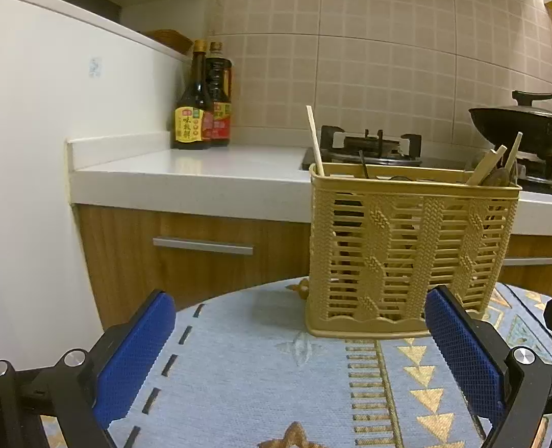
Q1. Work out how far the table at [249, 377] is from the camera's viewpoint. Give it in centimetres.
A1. 22.4 centimetres.

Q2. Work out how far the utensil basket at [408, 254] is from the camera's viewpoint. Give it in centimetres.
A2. 23.4 centimetres.

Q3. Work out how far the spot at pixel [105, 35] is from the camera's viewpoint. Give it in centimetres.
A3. 40.9 centimetres.

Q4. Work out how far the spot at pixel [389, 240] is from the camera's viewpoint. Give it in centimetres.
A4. 23.2 centimetres.

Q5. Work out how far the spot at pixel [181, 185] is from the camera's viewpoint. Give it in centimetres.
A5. 38.2 centimetres.

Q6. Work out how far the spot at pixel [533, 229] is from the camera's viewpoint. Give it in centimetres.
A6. 34.0 centimetres.

